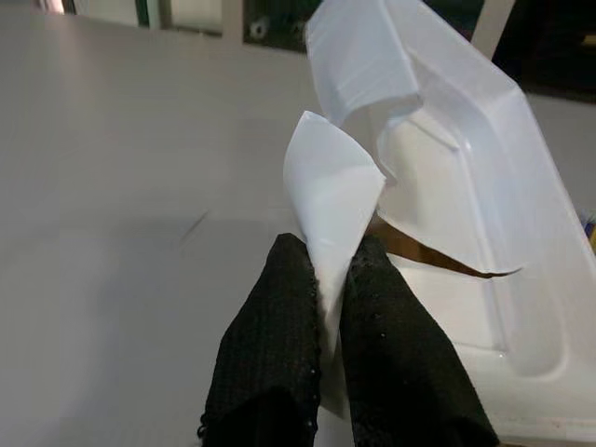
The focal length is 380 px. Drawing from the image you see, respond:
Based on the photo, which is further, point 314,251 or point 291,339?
point 314,251

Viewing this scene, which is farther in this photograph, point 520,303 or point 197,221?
point 197,221

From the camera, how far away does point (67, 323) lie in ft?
0.544

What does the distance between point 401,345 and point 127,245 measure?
0.598 ft

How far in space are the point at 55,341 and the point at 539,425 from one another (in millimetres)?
178

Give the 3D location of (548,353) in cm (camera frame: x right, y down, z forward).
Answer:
(9.0, 4.7, 13.3)

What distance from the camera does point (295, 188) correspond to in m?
0.094

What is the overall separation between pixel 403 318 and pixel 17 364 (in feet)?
0.529

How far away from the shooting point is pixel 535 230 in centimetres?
16.2

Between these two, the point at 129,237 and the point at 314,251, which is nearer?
the point at 314,251

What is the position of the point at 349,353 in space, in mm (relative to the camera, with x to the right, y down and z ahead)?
(10, 24, 68)

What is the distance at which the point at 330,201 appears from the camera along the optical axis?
87mm

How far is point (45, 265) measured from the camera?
19.0 centimetres

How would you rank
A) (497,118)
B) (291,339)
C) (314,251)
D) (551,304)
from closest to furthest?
(291,339) → (314,251) → (551,304) → (497,118)

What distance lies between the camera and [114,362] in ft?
0.503

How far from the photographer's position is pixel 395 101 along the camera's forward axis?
0.326ft

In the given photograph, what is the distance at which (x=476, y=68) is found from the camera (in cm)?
18.2

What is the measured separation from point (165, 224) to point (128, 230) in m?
0.020

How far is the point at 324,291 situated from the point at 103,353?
0.124m

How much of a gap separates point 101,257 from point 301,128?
0.488 feet

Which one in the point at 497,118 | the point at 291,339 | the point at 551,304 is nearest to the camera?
the point at 291,339

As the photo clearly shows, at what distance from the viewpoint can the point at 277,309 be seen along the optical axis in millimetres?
64

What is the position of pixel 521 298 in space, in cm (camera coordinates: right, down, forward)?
(9.0, 3.1, 15.0)
